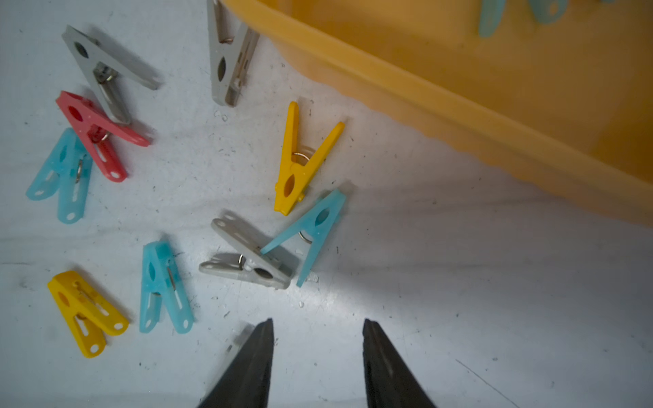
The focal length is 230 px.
(1) Okay, how far behind the spot at (471, 160) does the spot at (315, 333) sit? Report lengths in millimetres.
Solution: 20
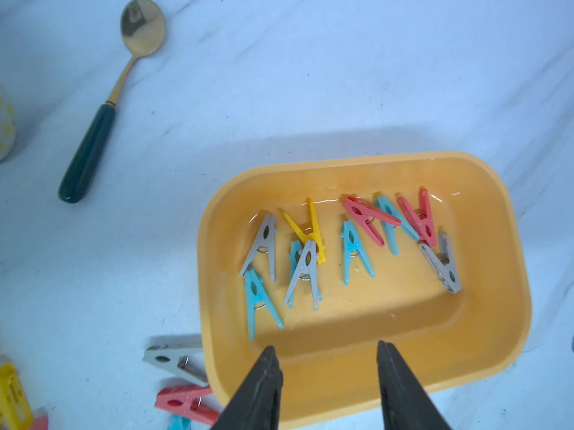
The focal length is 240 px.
(2) Okay, how far behind the spot at (260, 291) does the spot at (550, 16) sit? Report lengths in millimetres.
Solution: 43
